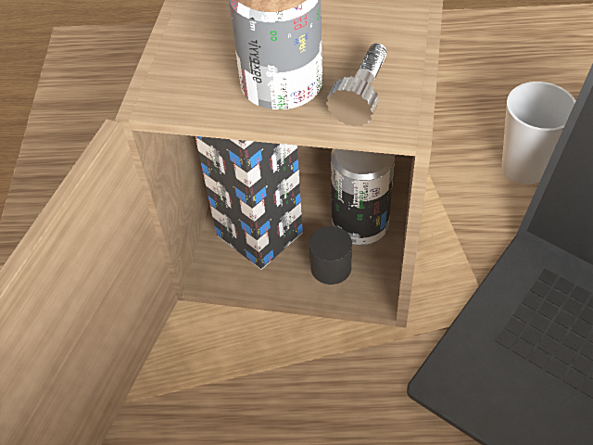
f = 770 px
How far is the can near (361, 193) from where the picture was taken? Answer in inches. 31.6 inches.
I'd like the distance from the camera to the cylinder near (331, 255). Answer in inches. 32.2 inches.
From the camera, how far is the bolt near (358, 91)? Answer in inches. 23.3 inches.
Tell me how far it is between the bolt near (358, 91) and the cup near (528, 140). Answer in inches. 13.9 inches.
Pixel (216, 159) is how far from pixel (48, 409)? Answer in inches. 11.0 inches.
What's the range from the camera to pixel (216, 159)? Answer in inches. 30.1 inches.
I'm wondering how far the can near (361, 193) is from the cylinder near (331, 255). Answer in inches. 2.9 inches.
